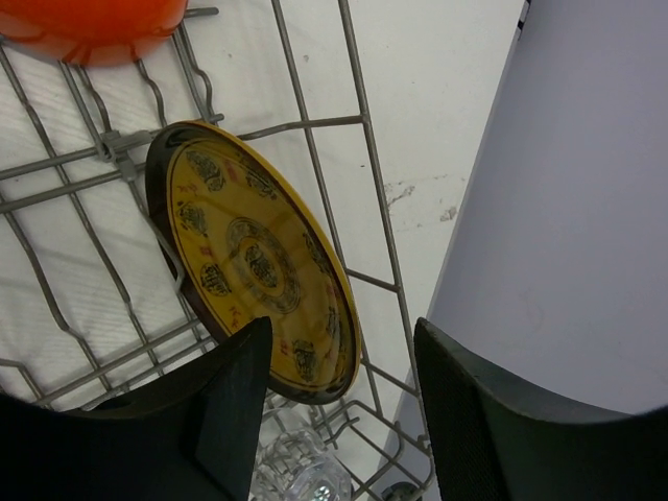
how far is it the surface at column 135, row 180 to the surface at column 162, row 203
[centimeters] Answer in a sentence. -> Measured in 3D, the distance from the surface at column 135, row 180 to the surface at column 162, row 203 is 2.1 cm.
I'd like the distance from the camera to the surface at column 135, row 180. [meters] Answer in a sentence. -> The estimated depth of the surface at column 135, row 180 from the camera is 0.230 m.
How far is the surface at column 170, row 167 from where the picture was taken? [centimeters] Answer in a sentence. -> The surface at column 170, row 167 lies at roughly 20.7 cm from the camera.
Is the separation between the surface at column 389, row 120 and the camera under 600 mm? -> Yep
